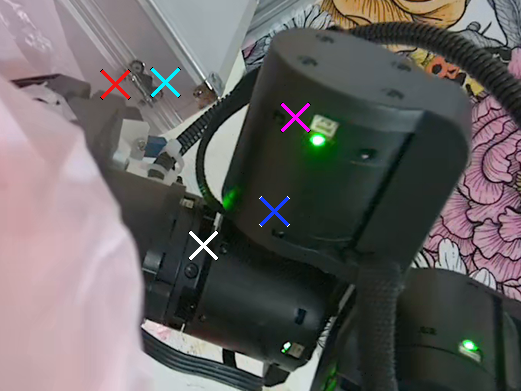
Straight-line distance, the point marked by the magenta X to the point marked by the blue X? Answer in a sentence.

The straight-line distance between the point marked by the magenta X and the point marked by the blue X is 3.2 centimetres.

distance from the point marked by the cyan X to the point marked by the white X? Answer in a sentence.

The Euclidean distance from the point marked by the cyan X to the point marked by the white X measures 16.5 centimetres.

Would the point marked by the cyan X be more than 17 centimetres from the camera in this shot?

yep

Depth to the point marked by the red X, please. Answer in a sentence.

The camera is separated from the point marked by the red X by 34.5 centimetres.

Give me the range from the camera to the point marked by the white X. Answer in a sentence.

The point marked by the white X lies at roughly 20.5 centimetres from the camera.

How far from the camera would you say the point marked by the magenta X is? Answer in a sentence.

The depth at the point marked by the magenta X is 16.2 centimetres.

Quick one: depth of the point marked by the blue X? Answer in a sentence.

The photo places the point marked by the blue X at a depth of 17.9 centimetres.

